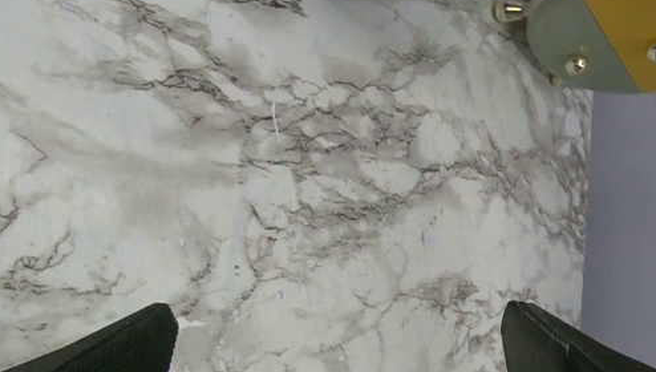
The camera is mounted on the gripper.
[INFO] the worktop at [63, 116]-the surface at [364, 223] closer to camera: worktop at [63, 116]
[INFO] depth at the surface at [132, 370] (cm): 12.1
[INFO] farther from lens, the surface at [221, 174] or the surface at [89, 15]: surface at [221, 174]
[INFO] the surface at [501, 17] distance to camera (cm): 57.8
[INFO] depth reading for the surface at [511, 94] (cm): 61.1
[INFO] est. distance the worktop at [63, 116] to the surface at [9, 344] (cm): 10.3
